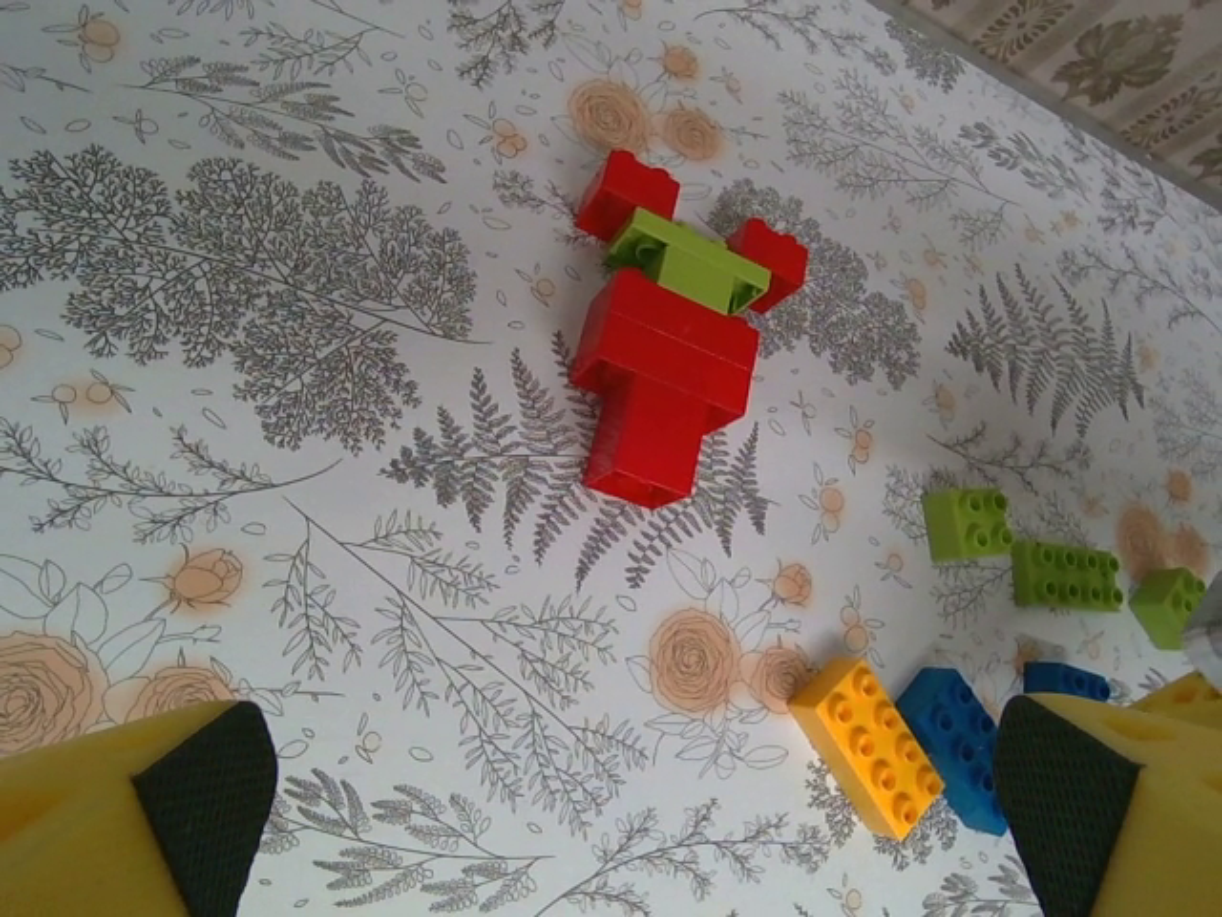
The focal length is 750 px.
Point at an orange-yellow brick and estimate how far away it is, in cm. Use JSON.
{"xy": [869, 746], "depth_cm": 29.0}
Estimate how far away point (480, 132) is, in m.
0.307
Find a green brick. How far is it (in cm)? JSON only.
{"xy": [703, 270], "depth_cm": 29.5}
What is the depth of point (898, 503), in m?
0.350
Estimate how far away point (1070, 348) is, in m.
0.427
